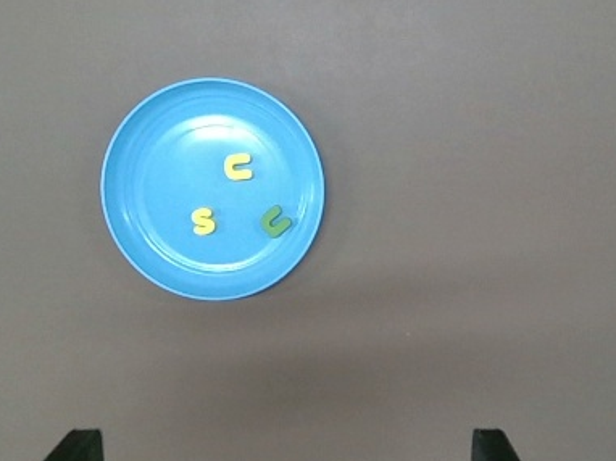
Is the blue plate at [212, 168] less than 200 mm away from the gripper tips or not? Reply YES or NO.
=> NO
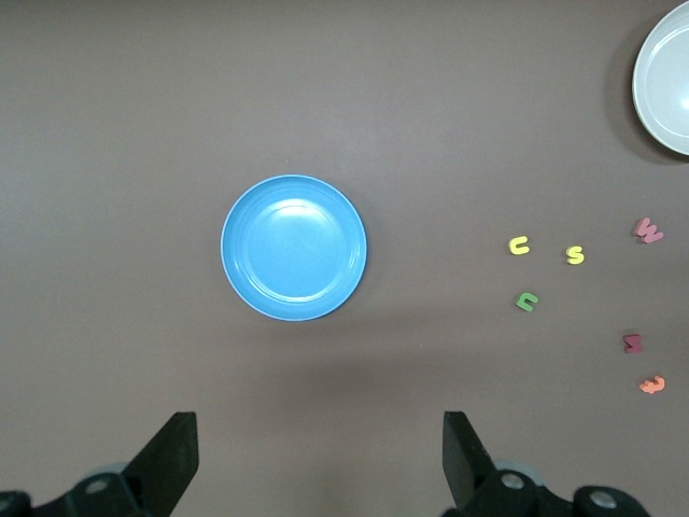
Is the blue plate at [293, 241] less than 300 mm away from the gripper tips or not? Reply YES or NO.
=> NO
